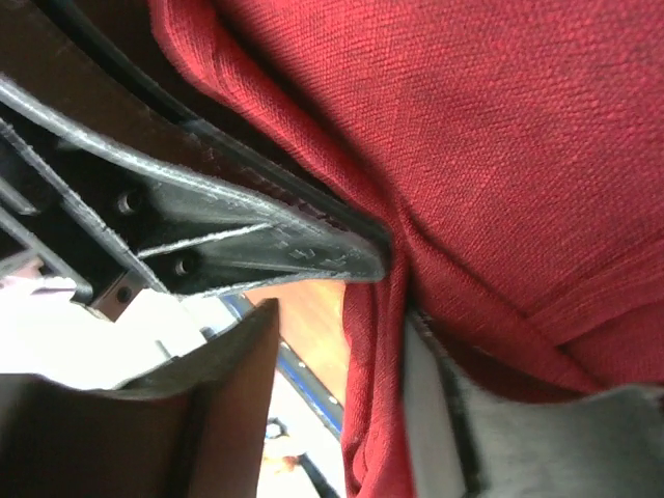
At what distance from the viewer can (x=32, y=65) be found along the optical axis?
0.307ft

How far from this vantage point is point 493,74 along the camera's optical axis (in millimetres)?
68

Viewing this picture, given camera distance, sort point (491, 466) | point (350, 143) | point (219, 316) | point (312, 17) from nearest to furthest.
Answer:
point (491, 466) → point (312, 17) → point (350, 143) → point (219, 316)

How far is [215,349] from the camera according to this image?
9.4 cm

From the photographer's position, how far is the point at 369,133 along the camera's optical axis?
0.325 feet

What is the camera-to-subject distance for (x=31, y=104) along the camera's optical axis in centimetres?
9.3

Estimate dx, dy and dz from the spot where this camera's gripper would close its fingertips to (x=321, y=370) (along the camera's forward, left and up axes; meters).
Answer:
(0.185, 0.014, -0.077)

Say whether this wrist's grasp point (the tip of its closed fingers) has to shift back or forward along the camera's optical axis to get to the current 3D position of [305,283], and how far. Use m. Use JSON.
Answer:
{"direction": "forward", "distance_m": 0.085}

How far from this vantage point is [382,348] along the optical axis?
0.136 metres

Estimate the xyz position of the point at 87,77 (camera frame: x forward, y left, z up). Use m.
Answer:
(0.101, 0.063, 0.045)

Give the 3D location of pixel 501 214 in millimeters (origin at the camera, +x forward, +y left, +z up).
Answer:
(87, -34, 9)

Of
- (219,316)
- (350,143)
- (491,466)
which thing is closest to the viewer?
(491,466)

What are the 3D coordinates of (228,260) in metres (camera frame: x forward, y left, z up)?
(0.140, 0.038, -0.002)

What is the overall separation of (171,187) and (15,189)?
3.9 centimetres

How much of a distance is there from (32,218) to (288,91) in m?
0.085

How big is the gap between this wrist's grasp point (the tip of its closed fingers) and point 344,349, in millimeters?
107

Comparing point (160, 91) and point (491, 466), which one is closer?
point (491, 466)

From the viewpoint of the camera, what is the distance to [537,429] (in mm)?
48

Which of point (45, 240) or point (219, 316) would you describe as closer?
point (45, 240)

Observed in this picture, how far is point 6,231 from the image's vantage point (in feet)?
0.412

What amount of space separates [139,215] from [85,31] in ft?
0.171

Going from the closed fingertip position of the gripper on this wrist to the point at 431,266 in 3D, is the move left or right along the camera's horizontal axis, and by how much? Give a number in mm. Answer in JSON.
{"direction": "right", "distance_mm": 26}

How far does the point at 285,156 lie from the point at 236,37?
0.103ft

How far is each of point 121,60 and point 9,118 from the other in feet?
0.100

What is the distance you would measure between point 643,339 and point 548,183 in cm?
3.8

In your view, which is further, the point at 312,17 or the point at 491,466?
the point at 312,17

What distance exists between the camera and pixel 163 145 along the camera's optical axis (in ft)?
0.346
